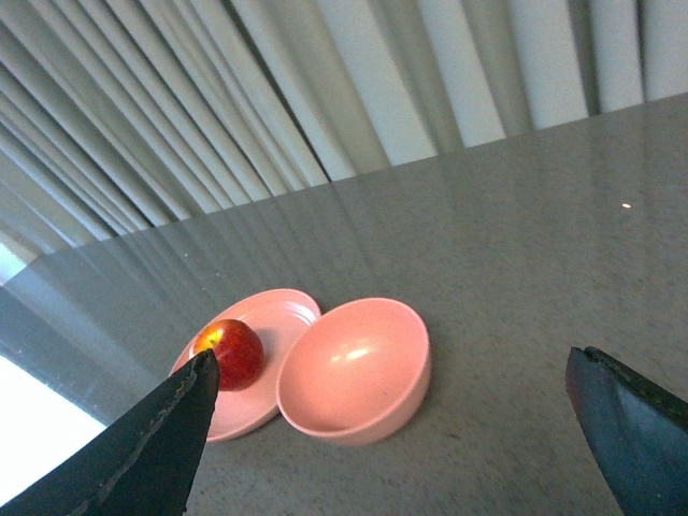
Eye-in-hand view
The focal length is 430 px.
Which object, the bowl located at (356,372) or the surface at (251,186), has more distance to the camera?
the surface at (251,186)
Check whether the distance from the camera to the surface at (111,356) exceeds 91 cm. Answer yes or no.
no
At what distance from the camera does the surface at (511,229) appear?
roughly 48.2 cm
which one closer to camera, the surface at (47,469) or the surface at (263,461)?
the surface at (263,461)
Is the camera more than 150 cm away from the surface at (37,176)? Answer yes or no.
no
What's the range from the camera to the surface at (402,244)?
roughly 55.3 cm
